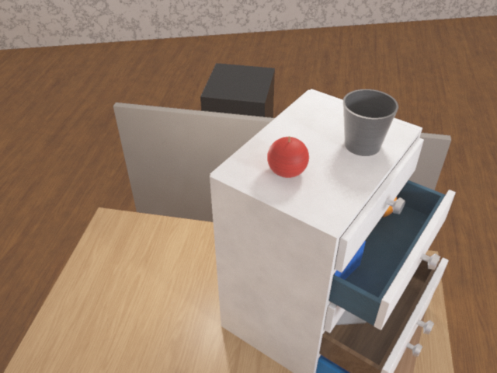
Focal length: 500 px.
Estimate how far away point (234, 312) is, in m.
1.021
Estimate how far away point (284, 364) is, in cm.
101.7
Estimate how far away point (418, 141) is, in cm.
88.7
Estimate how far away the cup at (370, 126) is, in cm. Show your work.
Physical span ≈ 11.1 cm
Edges: (370, 89), (370, 155)
Apparent span = 155 - 89 = 66 px
Distance = focal length · physical span / apparent span = 500 · 11.1 / 66 = 84.1 cm
